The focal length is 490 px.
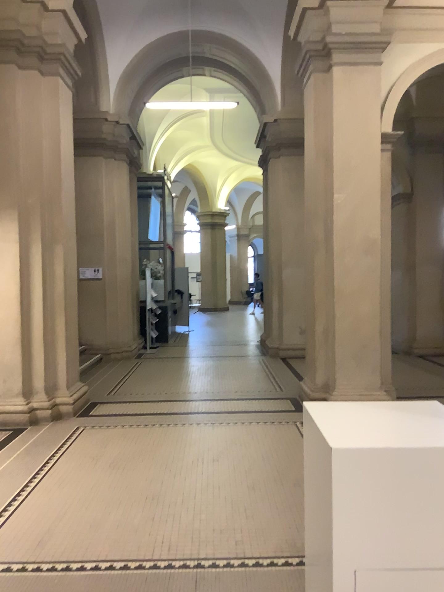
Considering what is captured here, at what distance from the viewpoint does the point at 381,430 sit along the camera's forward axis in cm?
183

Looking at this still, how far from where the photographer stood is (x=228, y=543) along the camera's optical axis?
2922 millimetres

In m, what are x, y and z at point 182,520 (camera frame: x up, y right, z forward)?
(-1.51, -0.25, 3.21)

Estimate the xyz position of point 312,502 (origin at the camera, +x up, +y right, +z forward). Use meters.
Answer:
(-0.88, 0.38, 2.03)

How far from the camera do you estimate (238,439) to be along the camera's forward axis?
470 cm

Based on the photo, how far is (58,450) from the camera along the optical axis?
4.48 meters

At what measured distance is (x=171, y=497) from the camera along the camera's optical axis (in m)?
3.54

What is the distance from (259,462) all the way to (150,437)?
1.25m

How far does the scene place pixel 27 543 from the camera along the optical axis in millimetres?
2928

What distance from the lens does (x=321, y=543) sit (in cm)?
194

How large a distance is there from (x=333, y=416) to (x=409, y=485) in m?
0.41

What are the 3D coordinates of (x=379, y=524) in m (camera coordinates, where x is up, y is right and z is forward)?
(-0.78, 0.53, 1.63)

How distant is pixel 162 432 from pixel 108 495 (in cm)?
141

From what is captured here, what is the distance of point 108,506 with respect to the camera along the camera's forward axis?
341 cm

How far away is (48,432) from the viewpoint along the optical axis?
4996 mm
